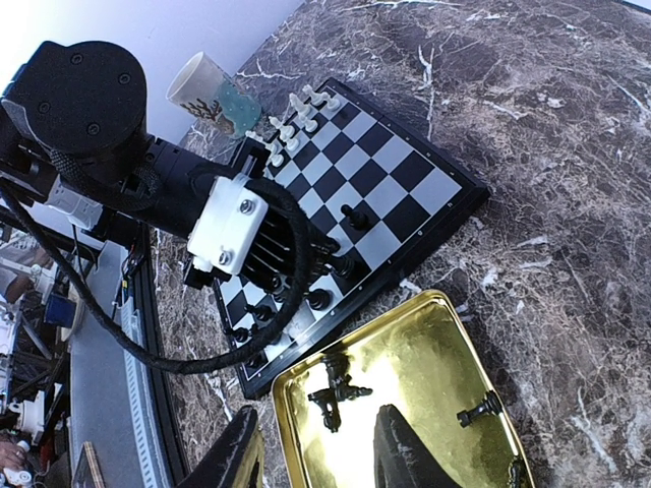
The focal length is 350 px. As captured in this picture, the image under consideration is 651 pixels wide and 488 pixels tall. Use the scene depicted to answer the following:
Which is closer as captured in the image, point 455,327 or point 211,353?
point 455,327

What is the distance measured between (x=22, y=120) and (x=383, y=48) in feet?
1.375

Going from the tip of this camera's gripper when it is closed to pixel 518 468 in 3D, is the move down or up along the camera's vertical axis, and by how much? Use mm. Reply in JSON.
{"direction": "down", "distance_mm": 82}

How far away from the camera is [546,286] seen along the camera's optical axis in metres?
0.196

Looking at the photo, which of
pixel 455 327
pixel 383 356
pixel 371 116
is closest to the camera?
pixel 455 327

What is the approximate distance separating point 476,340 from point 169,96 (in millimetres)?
515

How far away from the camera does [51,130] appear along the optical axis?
10.8 cm

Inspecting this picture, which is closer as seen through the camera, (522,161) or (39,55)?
(39,55)

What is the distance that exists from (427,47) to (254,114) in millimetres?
290

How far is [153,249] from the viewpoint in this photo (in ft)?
2.011

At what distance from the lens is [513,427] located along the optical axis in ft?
0.549

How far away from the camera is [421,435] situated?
209 millimetres

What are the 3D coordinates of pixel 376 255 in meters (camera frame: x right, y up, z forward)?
(0.048, -0.008, 0.274)

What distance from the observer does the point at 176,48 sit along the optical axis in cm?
66.4

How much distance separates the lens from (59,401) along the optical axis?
2.272 feet

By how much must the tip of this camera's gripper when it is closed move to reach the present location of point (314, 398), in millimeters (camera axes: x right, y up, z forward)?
(-2, -68, 163)

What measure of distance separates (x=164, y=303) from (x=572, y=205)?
0.532 meters

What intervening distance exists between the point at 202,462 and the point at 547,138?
29.8 centimetres

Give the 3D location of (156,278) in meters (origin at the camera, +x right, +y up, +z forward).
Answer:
(-0.278, -0.057, 0.560)

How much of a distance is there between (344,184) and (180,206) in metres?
0.174

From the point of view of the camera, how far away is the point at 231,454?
6.7 centimetres

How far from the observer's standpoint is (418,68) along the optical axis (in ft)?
1.148

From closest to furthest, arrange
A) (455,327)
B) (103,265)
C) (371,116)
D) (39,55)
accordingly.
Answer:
(39,55)
(455,327)
(371,116)
(103,265)

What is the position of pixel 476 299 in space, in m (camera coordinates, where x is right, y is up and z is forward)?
(0.113, -0.038, 0.226)

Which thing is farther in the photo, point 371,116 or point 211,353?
point 211,353

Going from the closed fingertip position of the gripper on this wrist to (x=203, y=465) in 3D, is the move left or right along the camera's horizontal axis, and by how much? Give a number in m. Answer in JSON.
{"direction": "left", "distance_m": 0.025}

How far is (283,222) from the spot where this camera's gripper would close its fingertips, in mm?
86
